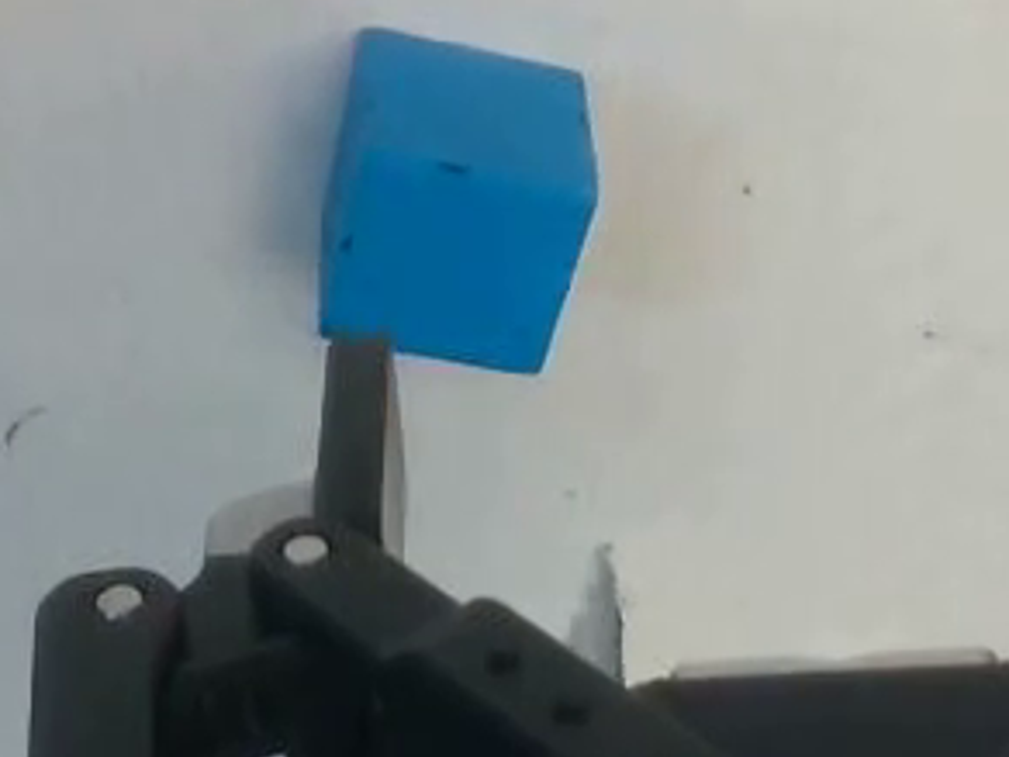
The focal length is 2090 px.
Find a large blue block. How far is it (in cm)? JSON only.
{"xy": [464, 181], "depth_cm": 42.1}
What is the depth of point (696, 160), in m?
0.476
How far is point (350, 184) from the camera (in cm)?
42.5
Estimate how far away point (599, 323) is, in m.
0.507
